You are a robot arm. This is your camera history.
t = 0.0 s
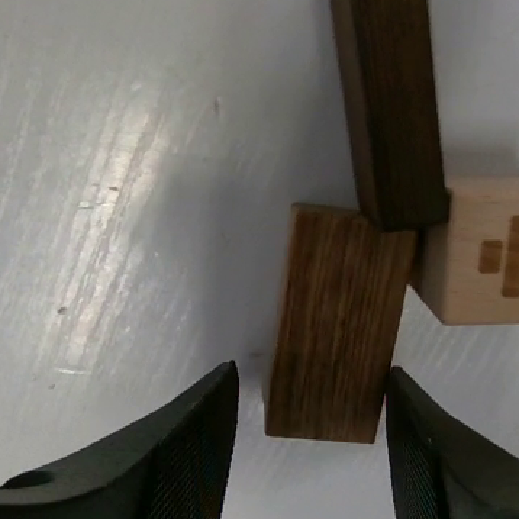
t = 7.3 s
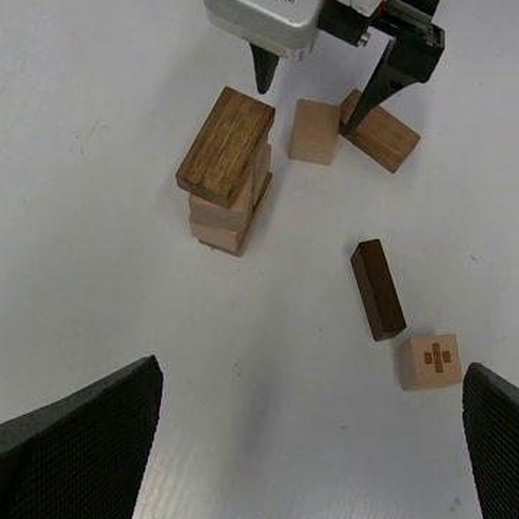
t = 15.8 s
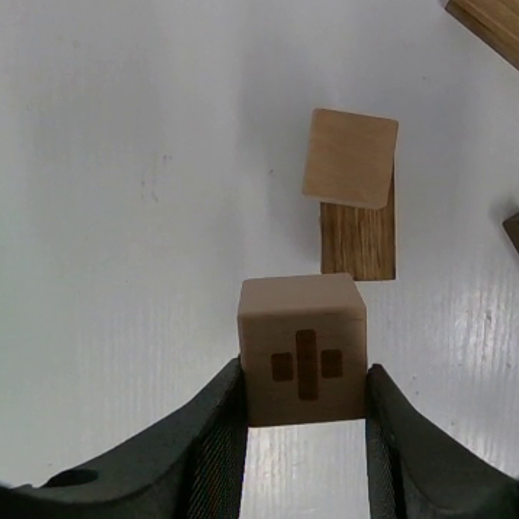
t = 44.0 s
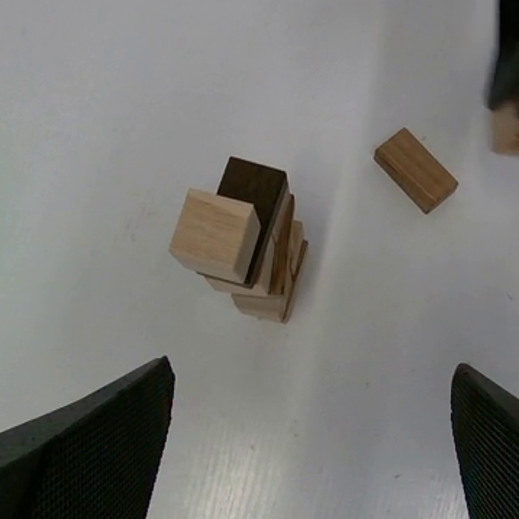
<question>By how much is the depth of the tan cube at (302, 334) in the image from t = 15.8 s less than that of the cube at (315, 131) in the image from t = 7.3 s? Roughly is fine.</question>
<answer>0.24 m.</answer>
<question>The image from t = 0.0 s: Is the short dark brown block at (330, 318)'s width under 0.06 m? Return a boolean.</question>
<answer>True</answer>
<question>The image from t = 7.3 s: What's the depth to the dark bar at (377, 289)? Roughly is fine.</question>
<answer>0.35 m.</answer>
